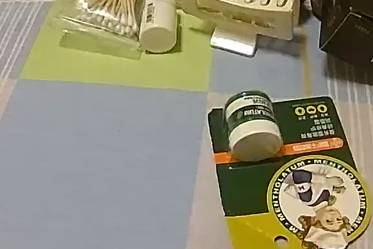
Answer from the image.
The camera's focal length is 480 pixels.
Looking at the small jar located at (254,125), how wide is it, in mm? Approximately 30 mm
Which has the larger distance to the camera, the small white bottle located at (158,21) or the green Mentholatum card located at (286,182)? The small white bottle
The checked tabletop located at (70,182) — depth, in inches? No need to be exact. Approximately 12 in
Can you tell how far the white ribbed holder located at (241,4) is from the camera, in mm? Approximately 324 mm
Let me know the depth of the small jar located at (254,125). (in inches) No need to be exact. Approximately 11 in
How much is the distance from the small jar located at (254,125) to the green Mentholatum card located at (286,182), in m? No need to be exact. Approximately 0.04 m
